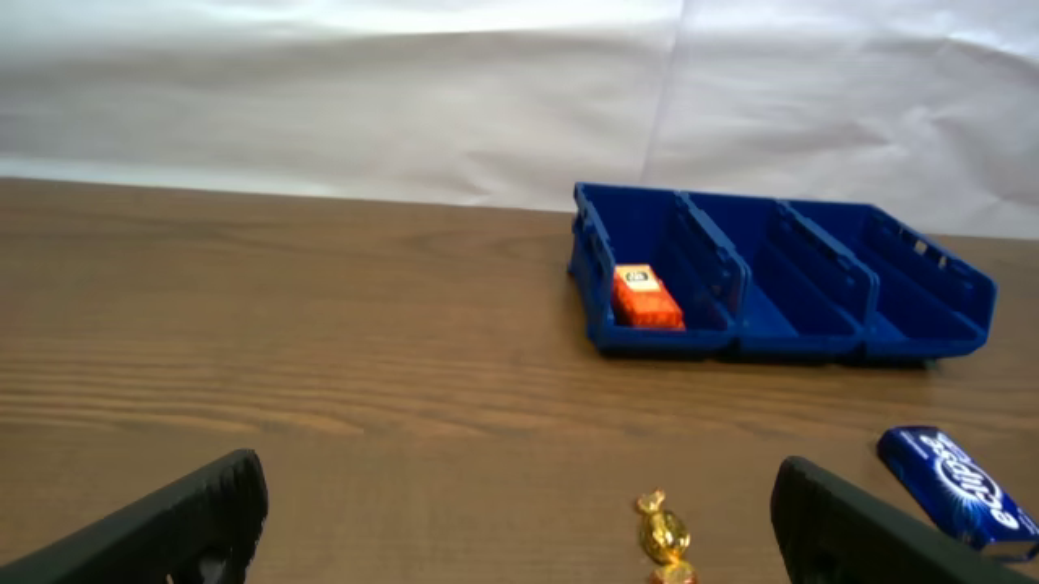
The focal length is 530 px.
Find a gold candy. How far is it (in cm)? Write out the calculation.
Position in the image: (661, 529)
Edge pixels: (640, 542), (689, 534)
Span in pixels = sqrt((689 - 640)**2 + (542 - 534)**2) = 50 px
Actual span ~ 2.6 cm
Distance = focal length * actual span / span in pixels = 530 * 2.6 / 50 = 27.6 cm
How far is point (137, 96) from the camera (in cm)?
53.2
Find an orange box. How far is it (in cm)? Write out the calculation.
Position in the image: (646, 309)
Edge pixels: (612, 297), (671, 297)
Span in pixels = 671 - 612 = 59 px
Actual span ~ 4.3 cm
Distance = focal length * actual span / span in pixels = 530 * 4.3 / 59 = 38.6 cm
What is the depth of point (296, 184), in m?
0.59
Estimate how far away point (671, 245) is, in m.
0.47
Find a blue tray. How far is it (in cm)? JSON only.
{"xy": [802, 278], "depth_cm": 44.2}
